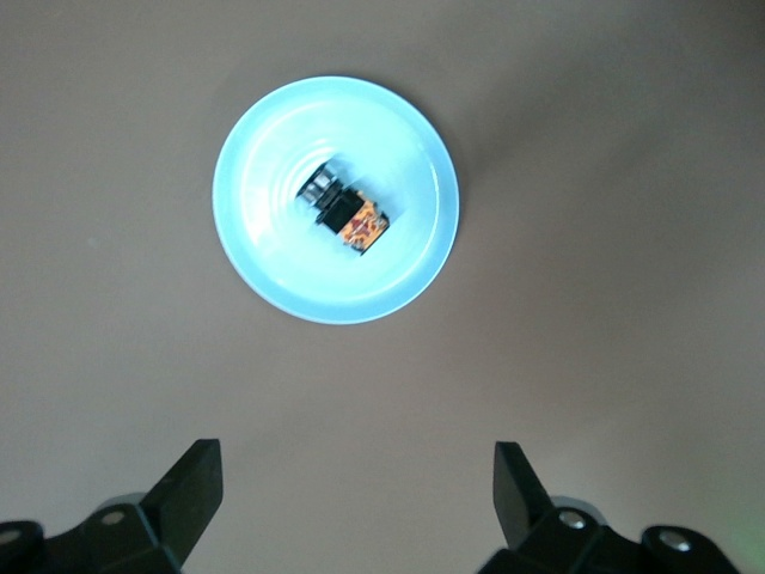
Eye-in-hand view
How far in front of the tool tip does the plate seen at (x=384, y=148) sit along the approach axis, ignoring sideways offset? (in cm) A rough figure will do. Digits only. 19
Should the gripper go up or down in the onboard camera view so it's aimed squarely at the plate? up
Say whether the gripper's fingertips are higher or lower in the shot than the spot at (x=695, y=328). lower
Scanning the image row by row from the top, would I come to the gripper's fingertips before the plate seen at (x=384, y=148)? no
